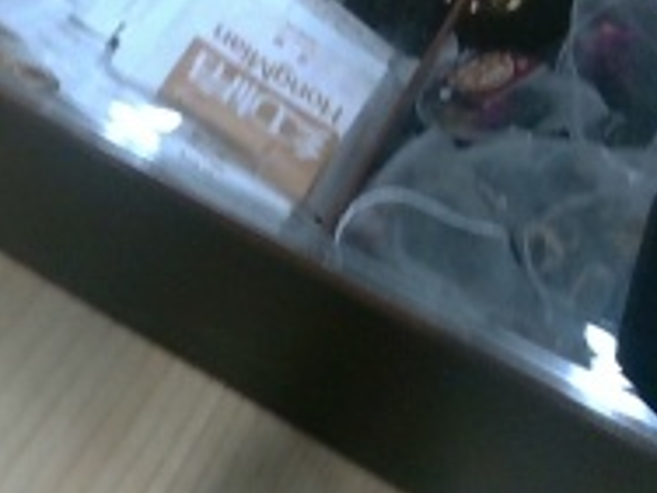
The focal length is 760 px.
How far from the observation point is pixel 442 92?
188mm

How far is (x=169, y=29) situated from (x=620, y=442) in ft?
0.42

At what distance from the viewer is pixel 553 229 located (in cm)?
16.5

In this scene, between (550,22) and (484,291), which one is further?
(550,22)

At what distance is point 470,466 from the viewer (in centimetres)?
15.1

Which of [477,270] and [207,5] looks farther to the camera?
[207,5]

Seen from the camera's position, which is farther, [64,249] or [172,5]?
[172,5]

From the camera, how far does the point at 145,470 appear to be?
163 millimetres

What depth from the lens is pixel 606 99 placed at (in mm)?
194

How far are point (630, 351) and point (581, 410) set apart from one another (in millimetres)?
32

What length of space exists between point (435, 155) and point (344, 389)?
0.06 meters

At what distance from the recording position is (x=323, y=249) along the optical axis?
5.05 inches

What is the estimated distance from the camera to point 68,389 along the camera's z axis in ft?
0.55

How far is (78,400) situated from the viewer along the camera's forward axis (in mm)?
167

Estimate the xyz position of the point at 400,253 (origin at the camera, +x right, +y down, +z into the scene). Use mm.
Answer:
(12, 1, 142)

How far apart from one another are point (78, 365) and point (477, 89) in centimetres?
11.3

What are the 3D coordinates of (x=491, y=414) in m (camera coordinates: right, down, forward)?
(0.026, 0.027, 0.136)

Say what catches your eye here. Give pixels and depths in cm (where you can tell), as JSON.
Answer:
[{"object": "clear lid", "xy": [417, 64]}, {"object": "box", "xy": [138, 243], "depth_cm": 14.7}]
